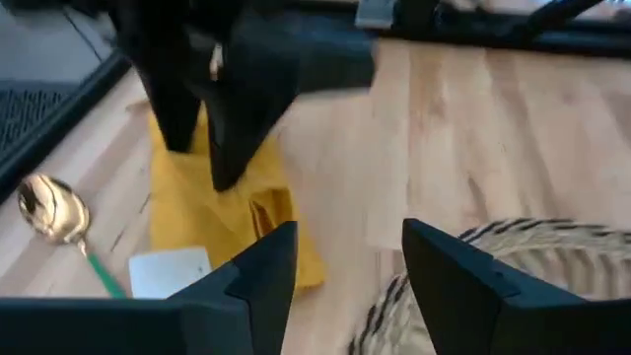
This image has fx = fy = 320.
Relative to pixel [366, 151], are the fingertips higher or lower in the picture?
lower

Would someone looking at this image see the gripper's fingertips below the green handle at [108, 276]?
no

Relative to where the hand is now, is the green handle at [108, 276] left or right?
left

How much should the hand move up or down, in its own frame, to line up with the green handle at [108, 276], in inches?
down 3.8

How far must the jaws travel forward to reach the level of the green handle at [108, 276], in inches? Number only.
4.2

